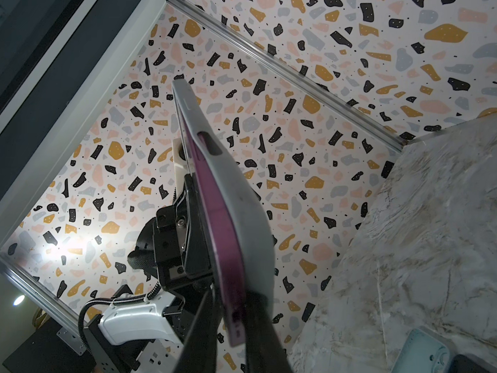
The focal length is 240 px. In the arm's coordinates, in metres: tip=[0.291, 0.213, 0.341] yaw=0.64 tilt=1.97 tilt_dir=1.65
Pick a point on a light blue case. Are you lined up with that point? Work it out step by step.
Light blue case: at (422, 363)
Where the gripper would land if lowered straight down: below the image
Offset right in the image ≈ 0.044 m
Offset up in the image ≈ 0.293 m
Image right, in the arm's axes = (cos(yaw), sin(yaw)) = (cos(0.64), sin(0.64)) = (0.802, 0.597)
Image up, in the arm's axes = (-sin(yaw), cos(yaw)) = (-0.597, 0.802)
Move = offset right × image right + offset up × image up = 0.044 × (0.802, 0.597) + 0.293 × (-0.597, 0.802) = (-0.140, 0.261) m
Target = tip + move = (0.291, 0.213) + (-0.140, 0.261) = (0.151, 0.474) m
Distance to move = √((-0.140)² + 0.261²) = 0.296 m
Lined up (within 0.02 m)? 0.296 ≥ 0.02, so no
